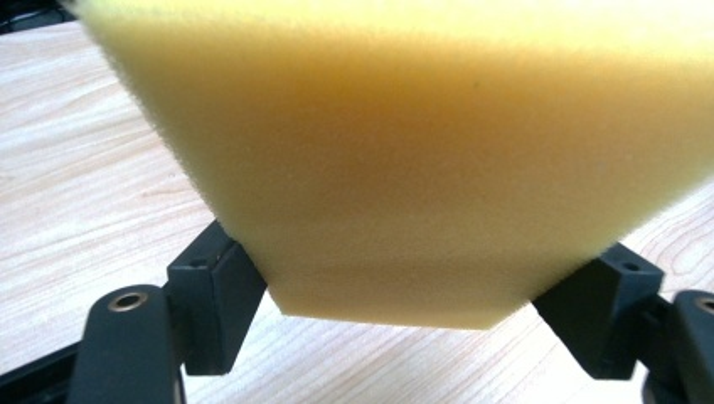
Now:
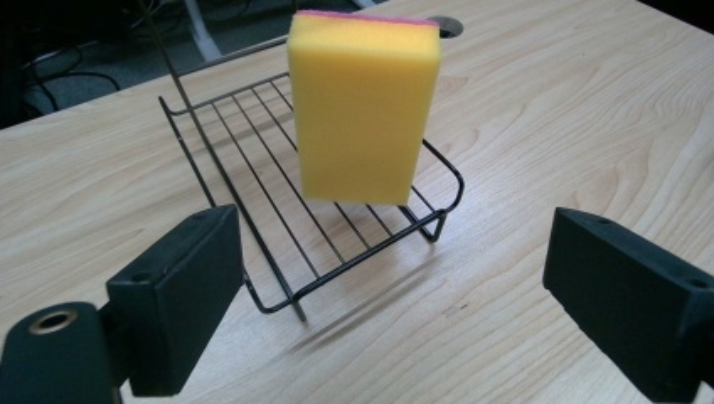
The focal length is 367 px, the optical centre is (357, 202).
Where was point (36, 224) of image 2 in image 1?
[46, 118]
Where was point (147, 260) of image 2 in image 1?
on the gripper
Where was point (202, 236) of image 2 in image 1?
on the gripper
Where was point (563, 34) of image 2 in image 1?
out of view
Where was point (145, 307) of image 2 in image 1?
on the gripper
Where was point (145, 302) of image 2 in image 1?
on the gripper
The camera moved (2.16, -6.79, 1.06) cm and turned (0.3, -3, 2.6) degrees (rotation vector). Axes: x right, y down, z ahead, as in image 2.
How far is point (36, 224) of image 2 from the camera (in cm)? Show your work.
In image 1: (46, 118)
Lens distortion: small
Without the rotation = (46, 118) rotated by (-0.3, 3, -2.6) degrees = (75, 137)
Parallax in y = 137 - 224 = -87 px
Pixels from centre = 137 - 202 = -65 px
Depth = (focal length * move down - pixels from centre * move ahead) / parallax = (367 * (-6.79) - (-65) * 1.06) / (-87) = (-2491.93 - (-68.9)) / (-87) = -2423.03 / (-87) = 27.9 cm
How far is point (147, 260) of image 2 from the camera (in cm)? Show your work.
In image 1: it moves with the camera, so can't triangulate
Estimated depth: about 6.8 cm
